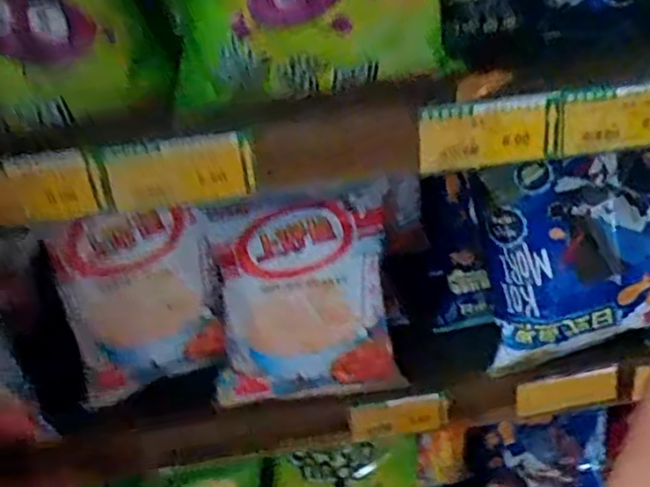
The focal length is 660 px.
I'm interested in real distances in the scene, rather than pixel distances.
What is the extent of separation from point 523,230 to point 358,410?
0.699 ft

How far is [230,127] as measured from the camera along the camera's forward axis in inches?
15.41

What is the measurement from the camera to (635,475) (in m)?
0.347

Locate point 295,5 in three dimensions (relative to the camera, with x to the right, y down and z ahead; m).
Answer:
(-0.015, -0.120, 0.333)

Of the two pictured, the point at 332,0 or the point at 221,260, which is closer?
the point at 332,0

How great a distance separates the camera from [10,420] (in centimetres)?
53.0

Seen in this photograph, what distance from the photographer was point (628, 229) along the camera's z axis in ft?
1.669

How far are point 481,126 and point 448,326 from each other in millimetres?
270

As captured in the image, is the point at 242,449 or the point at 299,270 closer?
the point at 299,270

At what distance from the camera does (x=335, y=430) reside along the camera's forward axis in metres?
0.583

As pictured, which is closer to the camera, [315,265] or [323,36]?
[323,36]

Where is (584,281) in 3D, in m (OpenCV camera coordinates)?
(0.202, 0.030, 0.513)

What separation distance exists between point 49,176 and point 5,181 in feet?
0.083

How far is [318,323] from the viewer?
532 millimetres

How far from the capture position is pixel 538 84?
0.502 meters

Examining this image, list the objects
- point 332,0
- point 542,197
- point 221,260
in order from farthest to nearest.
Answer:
1. point 221,260
2. point 542,197
3. point 332,0

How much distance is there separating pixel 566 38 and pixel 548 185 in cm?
10.6

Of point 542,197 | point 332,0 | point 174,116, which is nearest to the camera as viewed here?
point 332,0

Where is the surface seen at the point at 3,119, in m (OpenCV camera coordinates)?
(-0.178, -0.069, 0.366)

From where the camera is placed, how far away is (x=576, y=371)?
58.1 cm

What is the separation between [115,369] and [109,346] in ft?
0.087

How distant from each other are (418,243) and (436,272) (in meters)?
0.036

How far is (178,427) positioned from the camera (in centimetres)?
57.1
